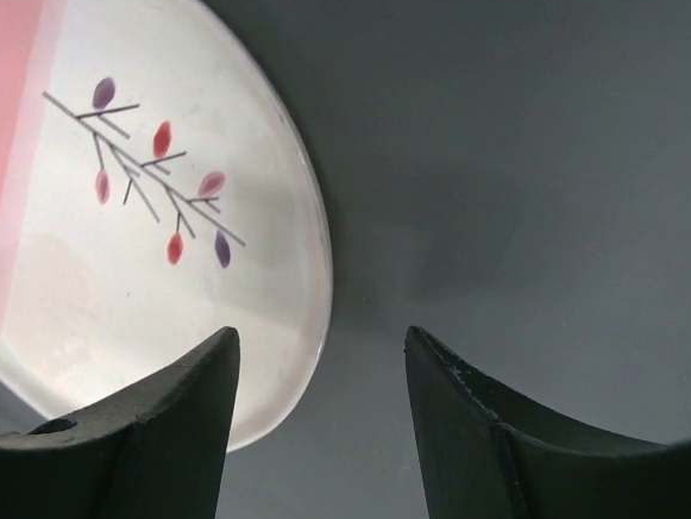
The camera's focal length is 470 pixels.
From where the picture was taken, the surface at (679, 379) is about 14.4 cm away.
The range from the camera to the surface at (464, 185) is 14.3 cm.
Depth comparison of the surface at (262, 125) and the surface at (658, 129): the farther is the surface at (262, 125).
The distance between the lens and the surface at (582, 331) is 14.8 cm.
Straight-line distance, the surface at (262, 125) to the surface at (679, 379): 15.3 cm.
